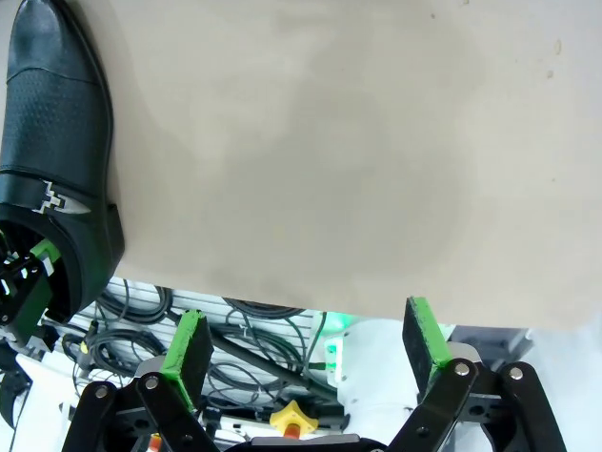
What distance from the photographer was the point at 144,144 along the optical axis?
0.821 feet

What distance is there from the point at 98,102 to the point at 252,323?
458mm

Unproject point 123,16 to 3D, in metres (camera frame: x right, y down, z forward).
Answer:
(-0.126, -0.150, 0.191)

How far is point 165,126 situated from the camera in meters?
0.241

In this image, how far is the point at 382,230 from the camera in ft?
0.905

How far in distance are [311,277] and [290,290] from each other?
0.027 m

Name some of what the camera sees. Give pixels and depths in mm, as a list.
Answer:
- tabletop [357, 139]: 235 mm

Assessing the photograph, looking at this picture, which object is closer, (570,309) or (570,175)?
(570,175)

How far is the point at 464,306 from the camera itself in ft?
1.043

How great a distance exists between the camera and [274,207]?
27.3cm

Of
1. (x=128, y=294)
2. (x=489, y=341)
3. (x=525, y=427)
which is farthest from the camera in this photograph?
(x=489, y=341)

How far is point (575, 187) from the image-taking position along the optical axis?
0.751 feet

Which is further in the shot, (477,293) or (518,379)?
(477,293)

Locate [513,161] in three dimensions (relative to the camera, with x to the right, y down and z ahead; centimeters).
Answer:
(16.3, -5.0, 22.7)

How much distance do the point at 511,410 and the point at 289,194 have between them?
216 mm

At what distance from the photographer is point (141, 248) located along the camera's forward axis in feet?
1.033

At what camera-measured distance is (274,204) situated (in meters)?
0.272

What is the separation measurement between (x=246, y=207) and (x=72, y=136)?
148mm
